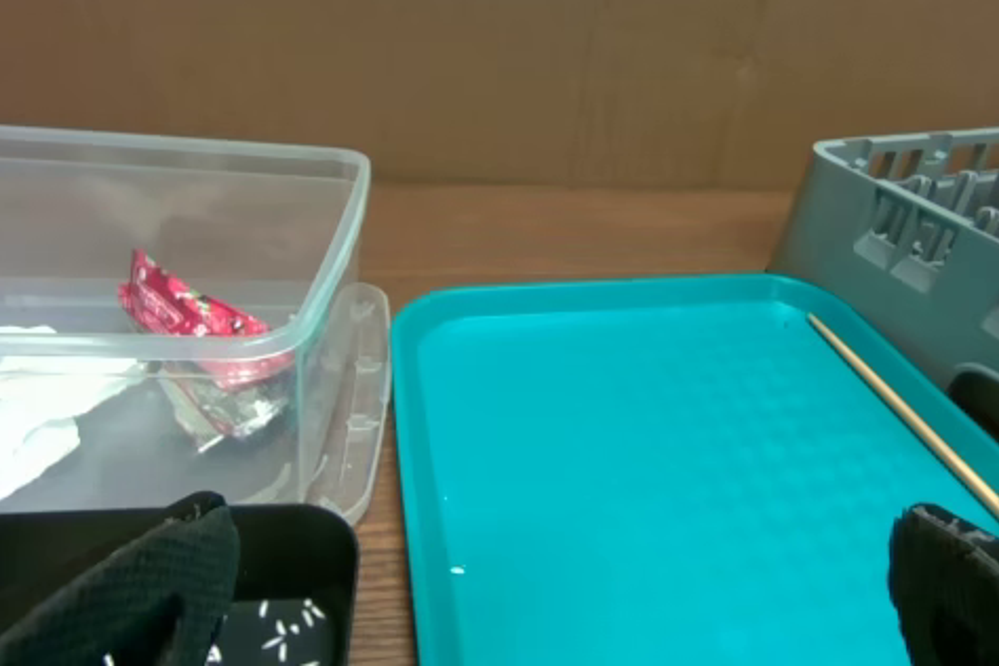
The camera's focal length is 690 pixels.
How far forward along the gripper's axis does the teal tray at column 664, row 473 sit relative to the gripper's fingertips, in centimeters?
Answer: Approx. 18.8 centimeters
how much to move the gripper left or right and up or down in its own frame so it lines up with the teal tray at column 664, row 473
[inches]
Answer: Right 1.8 inches; down 6.1 inches
